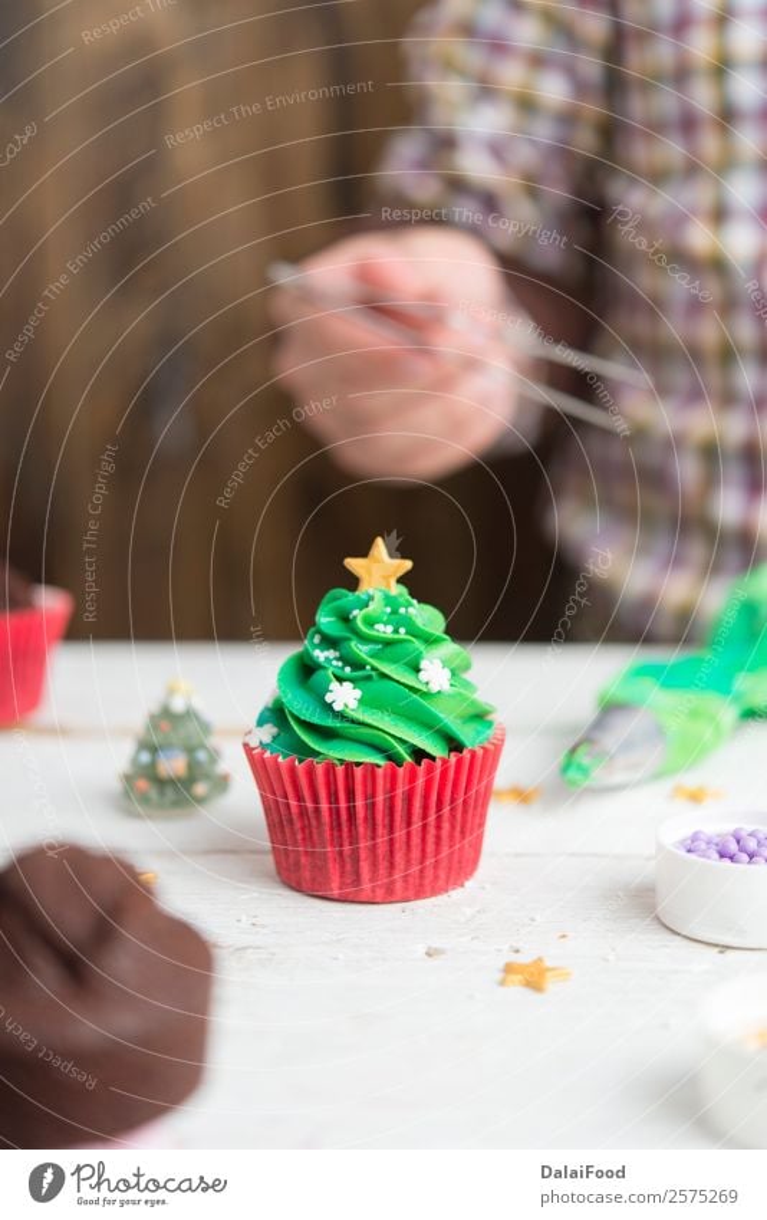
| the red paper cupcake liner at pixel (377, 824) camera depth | 548 millimetres |
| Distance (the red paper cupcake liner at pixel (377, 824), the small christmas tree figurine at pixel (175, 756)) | 84 millimetres |
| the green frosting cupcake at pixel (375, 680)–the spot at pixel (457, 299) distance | 346 millimetres |
